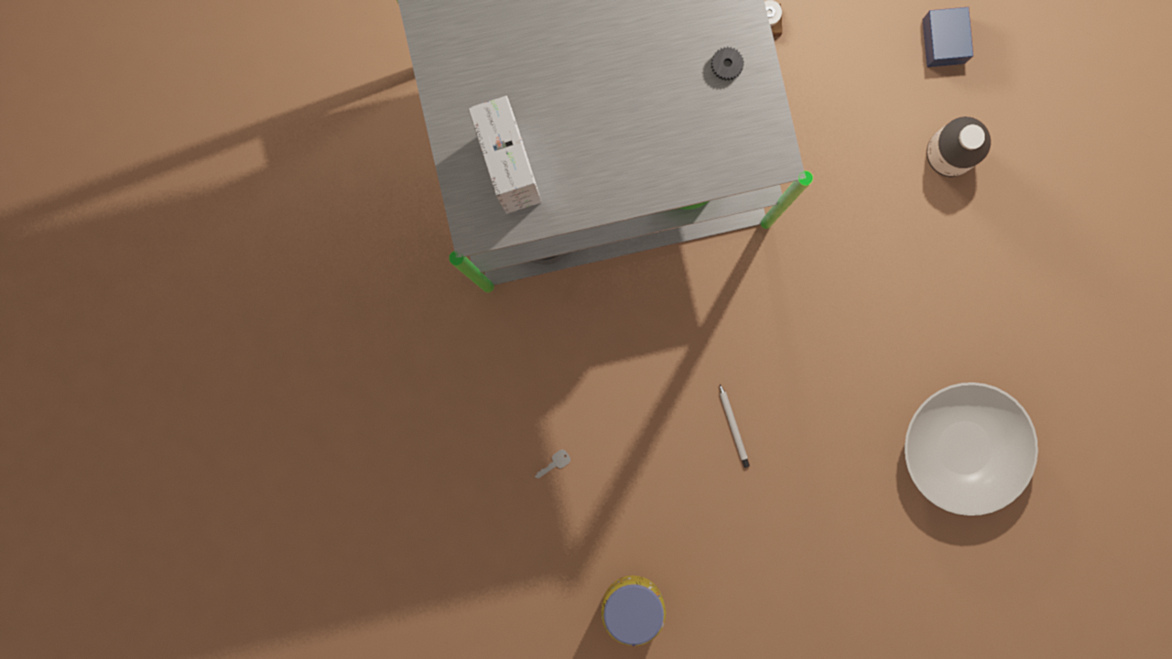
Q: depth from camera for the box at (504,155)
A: about 2.18 metres
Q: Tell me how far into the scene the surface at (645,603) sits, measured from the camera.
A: about 2.86 metres
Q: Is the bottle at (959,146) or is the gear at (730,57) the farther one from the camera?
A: the bottle
